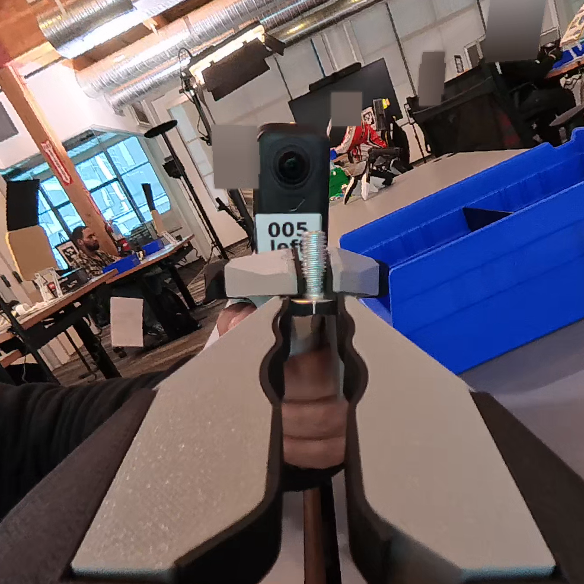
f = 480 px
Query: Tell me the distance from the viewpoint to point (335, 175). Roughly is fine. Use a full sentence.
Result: Measured from the camera, point (335, 175) is 261 centimetres away.
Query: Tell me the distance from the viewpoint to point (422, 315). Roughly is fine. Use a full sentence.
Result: Measured from the camera, point (422, 315) is 34 centimetres away.
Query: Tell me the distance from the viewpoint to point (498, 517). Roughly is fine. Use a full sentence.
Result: Measured from the camera, point (498, 517) is 7 centimetres away.
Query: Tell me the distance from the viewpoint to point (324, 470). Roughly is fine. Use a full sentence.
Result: Measured from the camera, point (324, 470) is 24 centimetres away.
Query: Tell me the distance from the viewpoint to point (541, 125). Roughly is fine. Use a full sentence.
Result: Measured from the camera, point (541, 125) is 420 centimetres away.
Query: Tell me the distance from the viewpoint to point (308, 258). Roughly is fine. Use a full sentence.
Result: Measured from the camera, point (308, 258) is 14 centimetres away.
